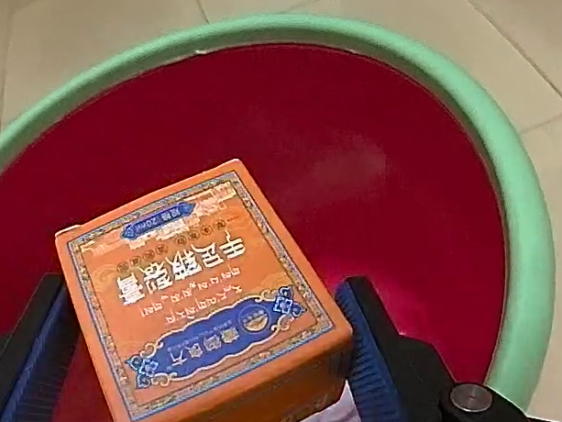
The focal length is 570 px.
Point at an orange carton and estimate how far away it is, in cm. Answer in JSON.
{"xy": [201, 307], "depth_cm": 9.8}
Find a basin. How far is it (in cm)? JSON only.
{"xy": [498, 155], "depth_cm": 15.7}
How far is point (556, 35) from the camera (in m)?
0.89
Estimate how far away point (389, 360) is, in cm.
8.6
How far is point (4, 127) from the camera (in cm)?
117.0
